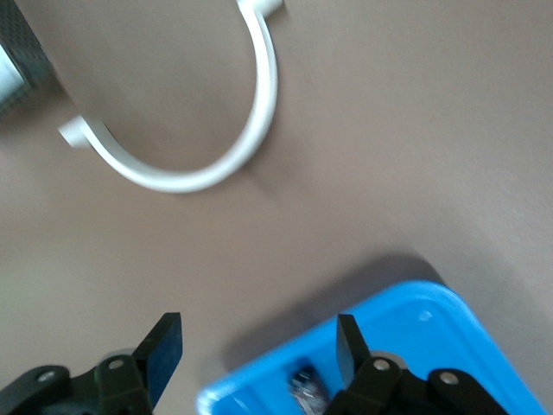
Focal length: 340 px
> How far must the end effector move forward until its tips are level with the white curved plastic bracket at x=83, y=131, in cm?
Approx. 10.7 centimeters.
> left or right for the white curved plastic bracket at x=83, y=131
Left.
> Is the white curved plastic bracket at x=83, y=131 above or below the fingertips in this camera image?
Above.
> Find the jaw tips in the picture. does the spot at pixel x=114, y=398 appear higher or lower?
Lower.
